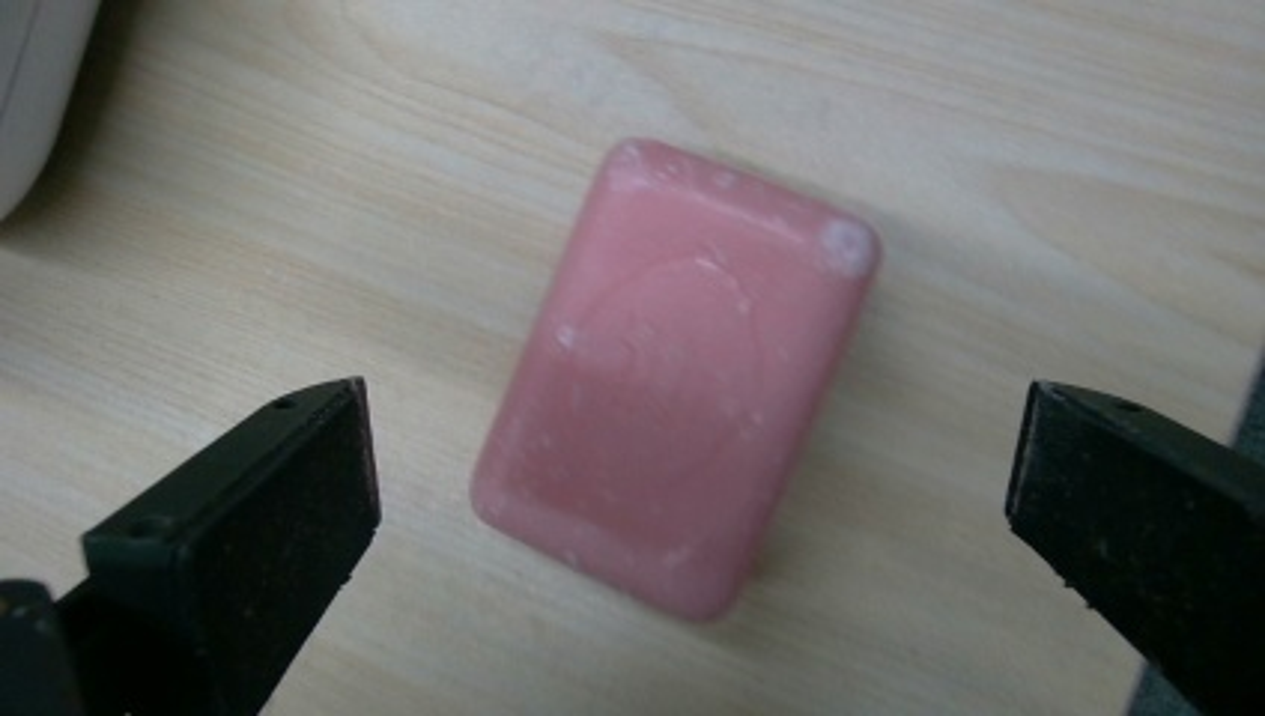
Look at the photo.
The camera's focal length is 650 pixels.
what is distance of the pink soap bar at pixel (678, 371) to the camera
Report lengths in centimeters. 11.0 cm
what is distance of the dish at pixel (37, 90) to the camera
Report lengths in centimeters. 13.2 cm
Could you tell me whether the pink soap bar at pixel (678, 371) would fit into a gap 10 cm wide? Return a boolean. True
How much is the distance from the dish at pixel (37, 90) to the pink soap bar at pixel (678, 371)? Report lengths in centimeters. 14.3 cm
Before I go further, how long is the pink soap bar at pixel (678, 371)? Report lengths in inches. 2.9 in
